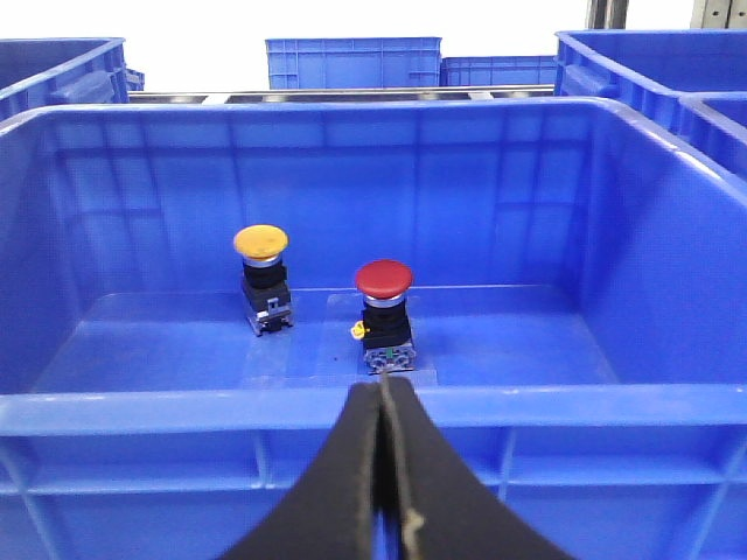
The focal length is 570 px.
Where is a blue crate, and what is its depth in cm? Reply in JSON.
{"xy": [377, 61], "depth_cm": 143.7}
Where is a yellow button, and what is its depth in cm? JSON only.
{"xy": [260, 242], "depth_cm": 41.8}
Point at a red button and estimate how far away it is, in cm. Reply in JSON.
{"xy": [385, 279], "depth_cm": 37.8}
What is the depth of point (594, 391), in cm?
15.7
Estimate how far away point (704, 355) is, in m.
0.29
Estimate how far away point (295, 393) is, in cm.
15.6
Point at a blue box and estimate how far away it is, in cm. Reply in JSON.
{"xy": [665, 64], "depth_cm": 72.0}
